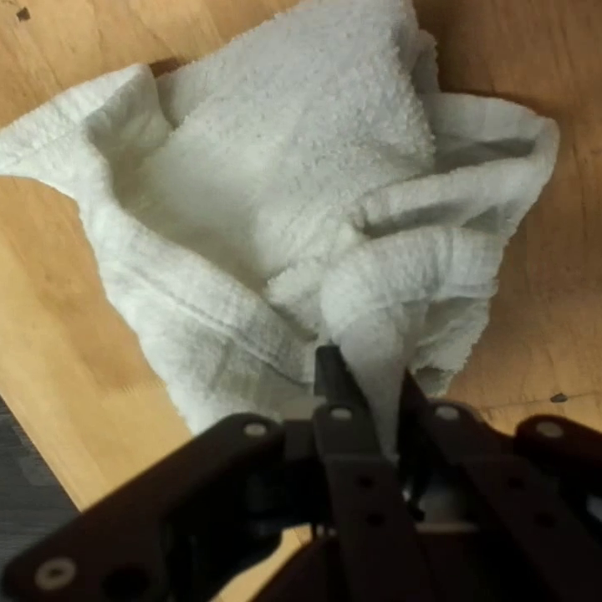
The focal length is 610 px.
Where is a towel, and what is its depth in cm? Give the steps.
Pixel: (288, 142)
Edge pixels: (135, 334), (433, 40)
Span in the image = sqrt((433 - 135)^2 + (334 - 40)^2) = 419 px
Physical span ≈ 13.2 cm
Depth = focal length * physical span / span in the image = 610 * 13.2 / 419 = 19.2 cm
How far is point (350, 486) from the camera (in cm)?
9.6
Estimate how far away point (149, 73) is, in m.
0.22
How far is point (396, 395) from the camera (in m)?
0.14
